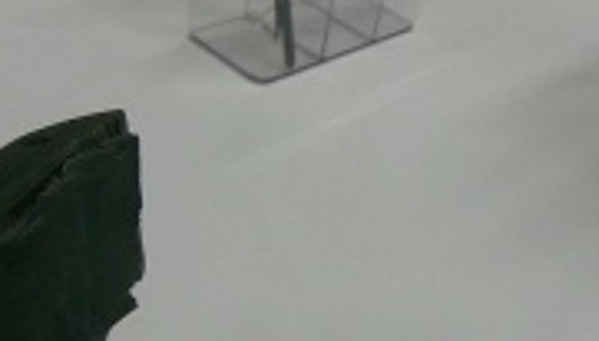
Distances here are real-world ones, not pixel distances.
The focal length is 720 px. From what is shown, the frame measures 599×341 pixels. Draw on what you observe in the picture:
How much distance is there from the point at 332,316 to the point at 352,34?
7.25 inches

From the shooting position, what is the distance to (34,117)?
12.37 inches

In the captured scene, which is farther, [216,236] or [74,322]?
[216,236]

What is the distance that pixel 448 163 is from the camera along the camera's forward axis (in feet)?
1.066

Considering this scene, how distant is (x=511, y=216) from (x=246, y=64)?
15.0 cm

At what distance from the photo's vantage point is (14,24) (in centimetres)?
37.0

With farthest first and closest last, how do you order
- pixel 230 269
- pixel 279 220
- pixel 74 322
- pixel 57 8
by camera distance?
pixel 57 8 → pixel 279 220 → pixel 230 269 → pixel 74 322

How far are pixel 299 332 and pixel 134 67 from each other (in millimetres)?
169

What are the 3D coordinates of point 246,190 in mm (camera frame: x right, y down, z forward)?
(-20, 7, 294)

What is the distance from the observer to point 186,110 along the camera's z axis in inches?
13.07

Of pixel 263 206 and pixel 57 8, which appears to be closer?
pixel 263 206

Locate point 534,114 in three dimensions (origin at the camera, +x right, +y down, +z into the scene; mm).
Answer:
(126, -30, 370)

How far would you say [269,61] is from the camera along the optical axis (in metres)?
0.361

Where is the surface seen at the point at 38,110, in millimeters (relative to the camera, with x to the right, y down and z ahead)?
(-106, -26, 319)

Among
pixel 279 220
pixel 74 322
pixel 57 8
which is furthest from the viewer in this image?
pixel 57 8

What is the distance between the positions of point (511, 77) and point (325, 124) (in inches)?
4.99

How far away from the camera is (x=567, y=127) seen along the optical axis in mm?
363

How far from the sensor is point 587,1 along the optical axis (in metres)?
0.505

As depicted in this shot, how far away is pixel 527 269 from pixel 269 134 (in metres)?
0.127

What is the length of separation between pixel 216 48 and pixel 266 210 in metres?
0.118

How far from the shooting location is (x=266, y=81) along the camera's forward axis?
35.9cm

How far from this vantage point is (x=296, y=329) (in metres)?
0.243
